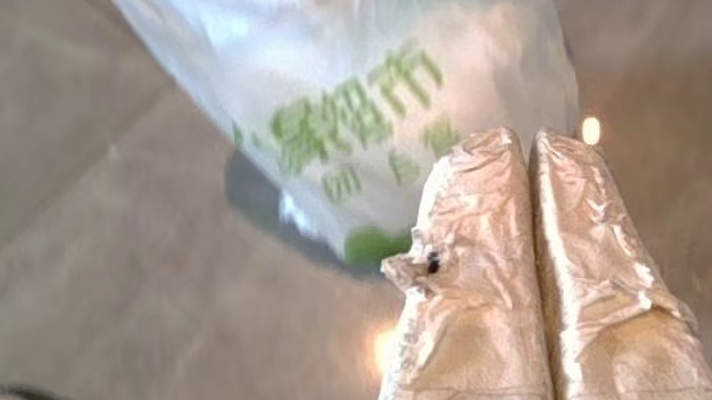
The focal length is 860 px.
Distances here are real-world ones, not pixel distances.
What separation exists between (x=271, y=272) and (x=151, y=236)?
107 mm

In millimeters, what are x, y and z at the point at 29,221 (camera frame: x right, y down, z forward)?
(-275, 19, 764)

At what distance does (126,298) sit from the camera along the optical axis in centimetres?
73.2

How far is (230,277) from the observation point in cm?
72.9

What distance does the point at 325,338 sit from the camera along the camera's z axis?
0.704m

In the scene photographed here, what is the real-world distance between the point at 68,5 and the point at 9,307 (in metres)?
0.285

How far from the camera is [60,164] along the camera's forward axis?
0.778 meters

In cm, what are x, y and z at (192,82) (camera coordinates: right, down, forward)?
(-9.8, -7.1, 53.6)

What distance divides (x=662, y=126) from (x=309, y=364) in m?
0.365

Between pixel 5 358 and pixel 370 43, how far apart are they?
39.7 centimetres

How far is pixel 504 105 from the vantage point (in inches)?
23.40

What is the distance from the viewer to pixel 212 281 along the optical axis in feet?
2.394

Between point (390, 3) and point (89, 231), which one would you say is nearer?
point (390, 3)

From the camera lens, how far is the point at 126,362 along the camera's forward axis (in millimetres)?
715

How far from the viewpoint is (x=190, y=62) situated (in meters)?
0.521

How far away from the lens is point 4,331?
28.88 inches

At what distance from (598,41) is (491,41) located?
0.700 ft

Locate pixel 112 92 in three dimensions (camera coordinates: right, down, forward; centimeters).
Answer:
(-21.6, -9.6, 79.8)

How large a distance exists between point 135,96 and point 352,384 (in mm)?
325
